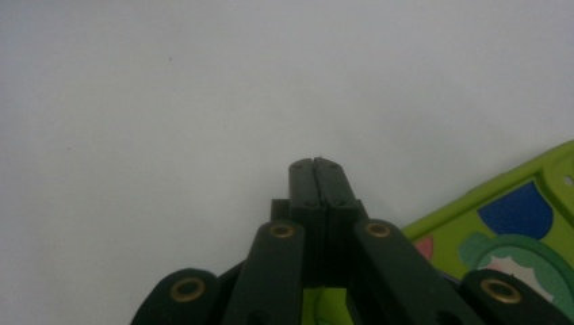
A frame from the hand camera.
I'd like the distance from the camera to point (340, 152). Roughly 14.0 cm.
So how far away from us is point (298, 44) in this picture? Its depth is about 16.6 cm.
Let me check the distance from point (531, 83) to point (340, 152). Somewhere around 11.4 cm.
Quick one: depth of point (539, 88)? Somewhere near 15.5 cm.
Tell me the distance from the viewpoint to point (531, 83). Point (531, 83) sits about 15.7 cm away.
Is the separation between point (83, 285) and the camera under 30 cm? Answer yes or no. Yes.
